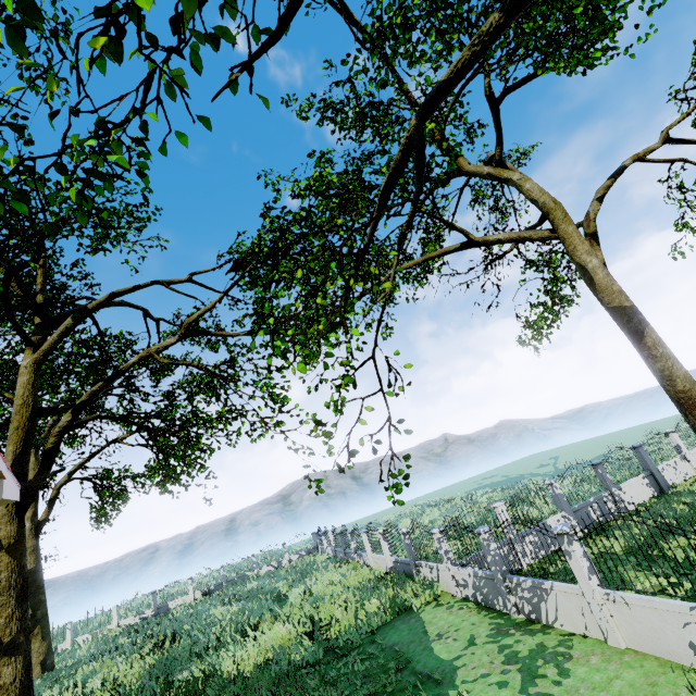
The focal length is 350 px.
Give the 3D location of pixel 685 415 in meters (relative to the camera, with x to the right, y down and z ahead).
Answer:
(12.13, 2.44, 12.50)

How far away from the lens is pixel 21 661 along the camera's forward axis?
10.3 m

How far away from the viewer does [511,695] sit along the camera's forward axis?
22.8ft

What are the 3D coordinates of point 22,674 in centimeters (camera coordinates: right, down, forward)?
(-955, 958, 1020)

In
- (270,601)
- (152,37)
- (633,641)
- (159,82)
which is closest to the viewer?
(159,82)

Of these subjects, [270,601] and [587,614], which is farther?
[270,601]

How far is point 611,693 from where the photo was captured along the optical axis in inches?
242

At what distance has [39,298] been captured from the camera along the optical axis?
15719mm

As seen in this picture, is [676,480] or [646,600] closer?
[646,600]

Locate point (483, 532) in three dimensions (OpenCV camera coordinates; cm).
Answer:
(424, 578, 1091)

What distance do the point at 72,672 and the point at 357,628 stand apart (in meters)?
21.8

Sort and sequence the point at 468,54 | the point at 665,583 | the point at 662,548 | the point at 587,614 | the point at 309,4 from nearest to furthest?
the point at 468,54
the point at 587,614
the point at 665,583
the point at 662,548
the point at 309,4

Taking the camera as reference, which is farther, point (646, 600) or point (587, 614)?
point (587, 614)

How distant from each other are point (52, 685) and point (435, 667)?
2319 centimetres

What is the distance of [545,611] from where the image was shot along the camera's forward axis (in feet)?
30.3

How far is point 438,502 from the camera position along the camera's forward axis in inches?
1763

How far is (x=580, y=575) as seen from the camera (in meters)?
7.95

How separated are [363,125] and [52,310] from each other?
19644 millimetres

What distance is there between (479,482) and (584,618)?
58.9 metres

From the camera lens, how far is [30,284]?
19.5 metres

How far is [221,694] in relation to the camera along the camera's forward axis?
11.5m

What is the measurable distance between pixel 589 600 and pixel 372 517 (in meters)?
63.8

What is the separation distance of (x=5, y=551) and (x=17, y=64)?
555 inches
